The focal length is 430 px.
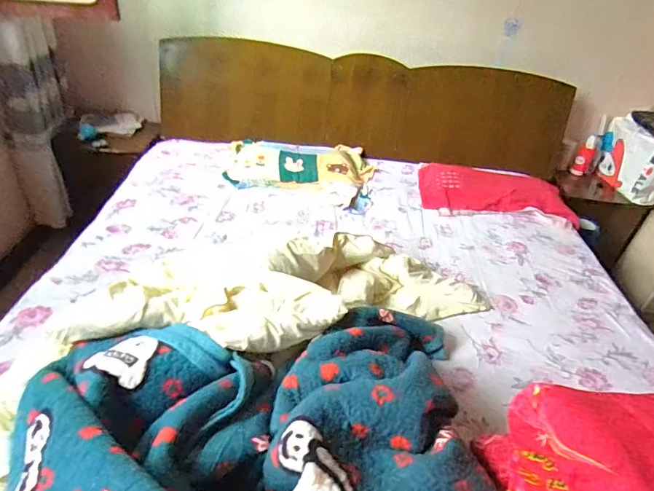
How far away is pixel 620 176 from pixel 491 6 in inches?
34.88

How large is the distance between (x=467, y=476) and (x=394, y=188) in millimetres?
1207

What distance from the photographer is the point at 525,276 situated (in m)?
1.37

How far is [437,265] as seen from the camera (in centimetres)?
137.4

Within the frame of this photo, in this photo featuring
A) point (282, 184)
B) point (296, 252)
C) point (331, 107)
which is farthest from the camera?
point (331, 107)

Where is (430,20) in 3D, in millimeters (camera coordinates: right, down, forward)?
(442, -968, 1835)

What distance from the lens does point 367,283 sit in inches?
44.67

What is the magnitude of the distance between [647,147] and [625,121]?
16.2 cm

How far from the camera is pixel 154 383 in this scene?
30.79 inches

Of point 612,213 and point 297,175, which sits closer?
point 297,175

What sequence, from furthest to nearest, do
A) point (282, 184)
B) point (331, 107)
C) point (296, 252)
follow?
point (331, 107) > point (282, 184) > point (296, 252)

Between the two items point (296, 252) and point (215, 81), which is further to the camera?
point (215, 81)

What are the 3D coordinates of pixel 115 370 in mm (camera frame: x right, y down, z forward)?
(-381, 225, 769)

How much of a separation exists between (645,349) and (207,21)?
193.6 centimetres

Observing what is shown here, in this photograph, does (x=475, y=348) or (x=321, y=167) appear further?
(x=321, y=167)

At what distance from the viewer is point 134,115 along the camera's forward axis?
1.89 meters

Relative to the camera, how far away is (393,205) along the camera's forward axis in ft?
5.33

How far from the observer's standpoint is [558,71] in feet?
5.98

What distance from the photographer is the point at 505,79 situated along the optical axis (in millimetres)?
1745

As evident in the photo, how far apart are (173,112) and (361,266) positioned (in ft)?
3.78

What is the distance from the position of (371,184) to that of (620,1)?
1214mm

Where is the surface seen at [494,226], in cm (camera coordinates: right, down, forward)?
(61.9, -7.1, 157.6)

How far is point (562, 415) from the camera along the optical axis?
62.0cm
